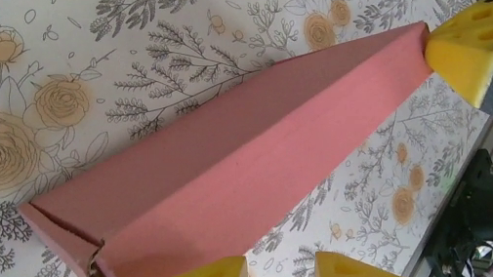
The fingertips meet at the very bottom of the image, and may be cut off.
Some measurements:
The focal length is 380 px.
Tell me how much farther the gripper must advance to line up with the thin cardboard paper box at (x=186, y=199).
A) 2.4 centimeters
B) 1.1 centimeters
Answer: A
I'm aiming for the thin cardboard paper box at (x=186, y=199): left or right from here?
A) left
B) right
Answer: A
